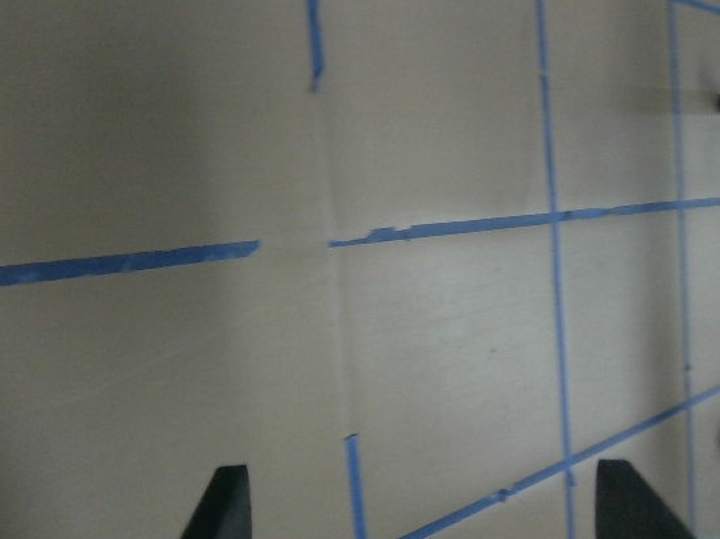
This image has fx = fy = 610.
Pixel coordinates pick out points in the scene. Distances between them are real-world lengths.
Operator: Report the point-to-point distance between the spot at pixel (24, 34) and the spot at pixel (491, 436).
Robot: ~45.0 cm
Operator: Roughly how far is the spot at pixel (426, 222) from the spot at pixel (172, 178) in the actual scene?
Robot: ~20.2 cm
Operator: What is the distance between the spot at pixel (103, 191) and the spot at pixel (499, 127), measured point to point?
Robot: ~32.8 cm
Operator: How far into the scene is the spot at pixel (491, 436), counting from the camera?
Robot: ~53.6 cm
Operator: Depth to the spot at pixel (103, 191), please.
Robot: ~33.9 cm
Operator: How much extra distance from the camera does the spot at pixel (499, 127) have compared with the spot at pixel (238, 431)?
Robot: ~12.6 cm
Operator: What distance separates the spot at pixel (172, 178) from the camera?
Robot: ~36.1 cm
